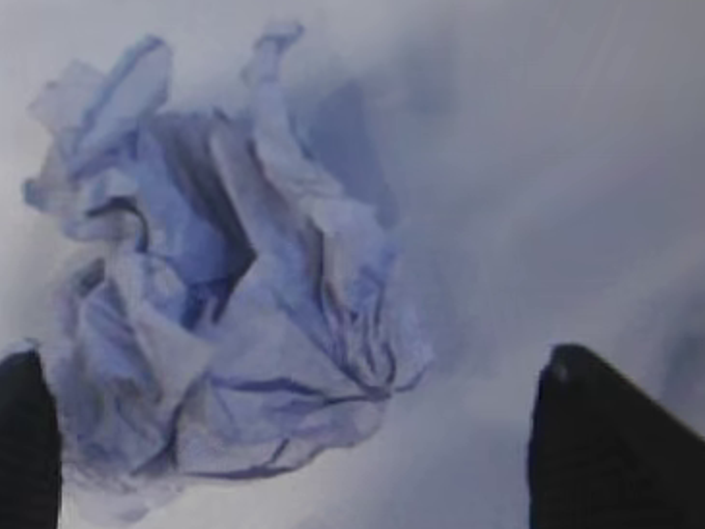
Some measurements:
Who is nearer to the camera, the surface at x=10, y=141 or the surface at x=319, y=207? The surface at x=319, y=207
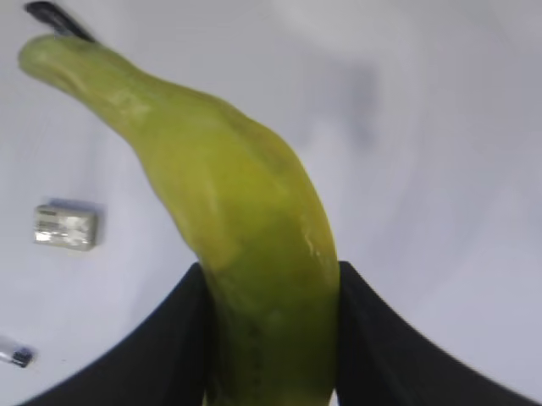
Who is nearer to the camera, the small eraser seen at x=64, y=228 or the yellow banana seen at x=229, y=178? The yellow banana
